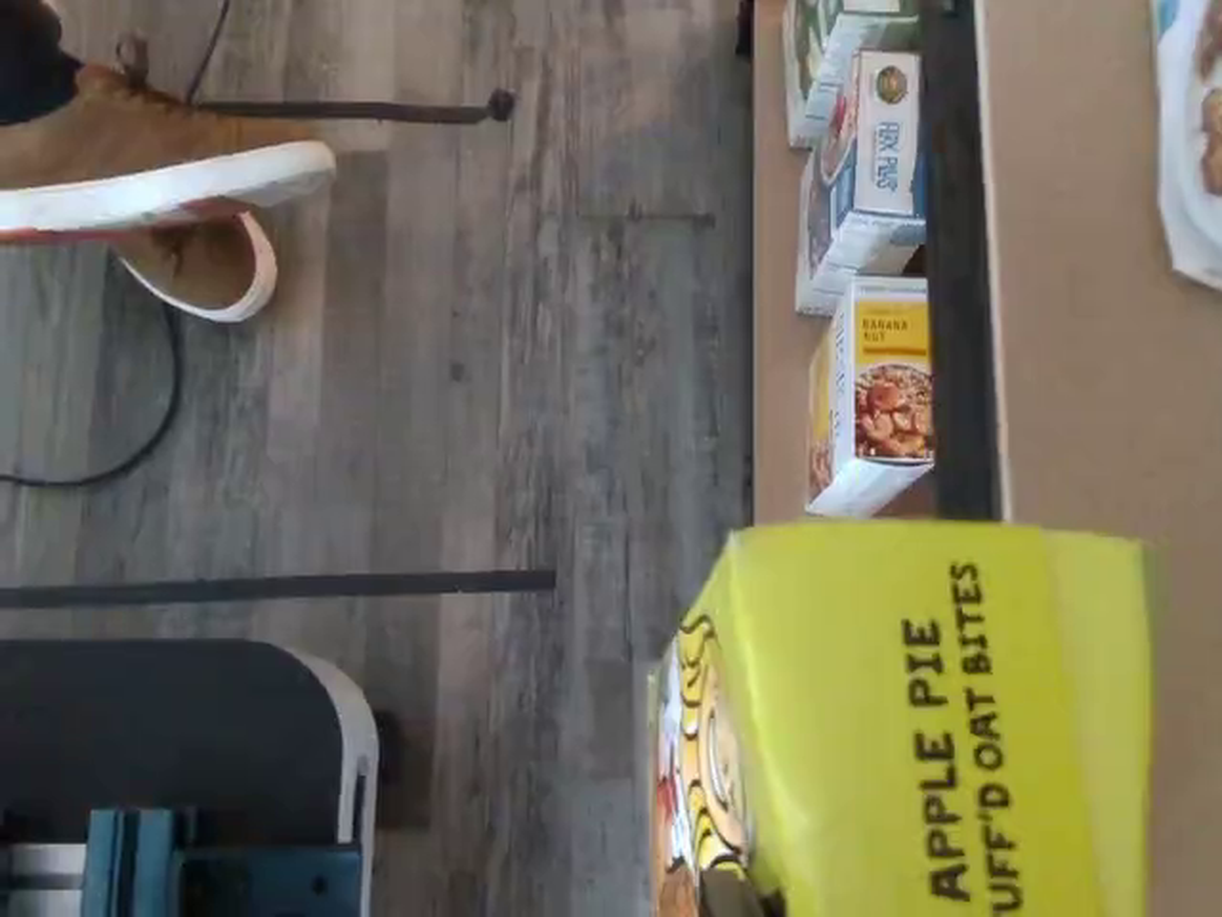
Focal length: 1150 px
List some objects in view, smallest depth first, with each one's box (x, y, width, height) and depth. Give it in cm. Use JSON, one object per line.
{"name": "cereal box", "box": [808, 277, 128, 241], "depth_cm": 78.1}
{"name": "cereal box", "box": [796, 52, 130, 263], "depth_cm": 81.7}
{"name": "brown shoe", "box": [0, 67, 336, 174], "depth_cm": 92.4}
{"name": "brown shoe", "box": [111, 214, 168, 109], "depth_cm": 105.4}

